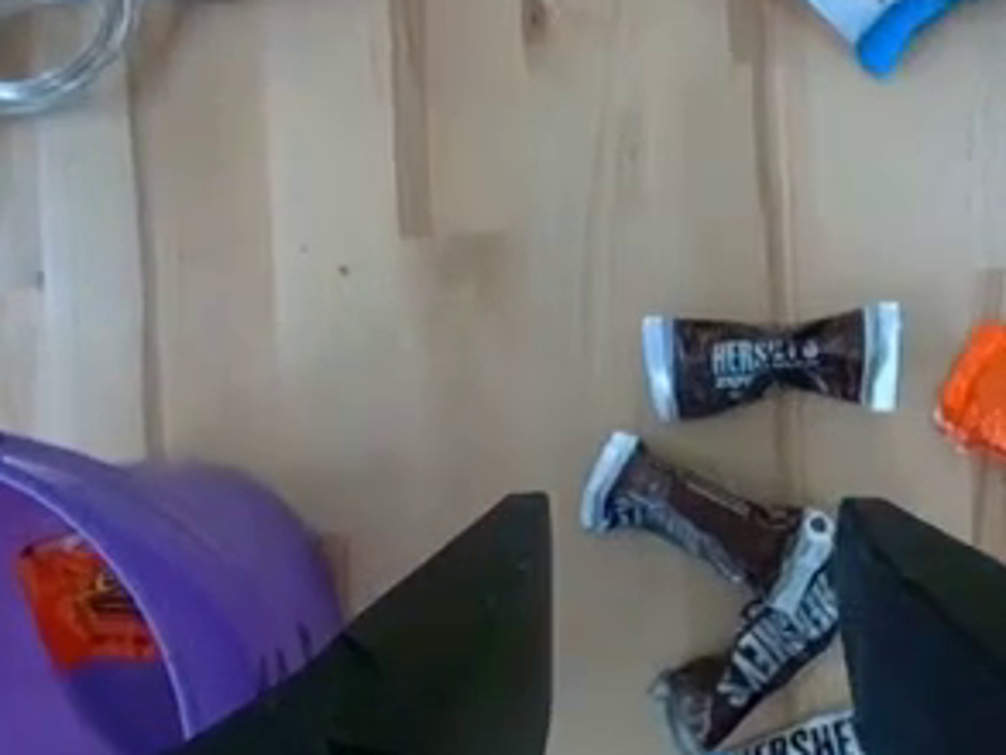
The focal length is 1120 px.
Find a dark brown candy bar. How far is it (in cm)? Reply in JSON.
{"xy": [650, 495], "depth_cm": 33.4}
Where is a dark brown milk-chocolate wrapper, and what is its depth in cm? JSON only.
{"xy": [719, 362], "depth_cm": 32.8}
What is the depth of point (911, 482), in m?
0.333
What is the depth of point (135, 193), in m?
0.380
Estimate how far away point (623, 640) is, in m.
0.352
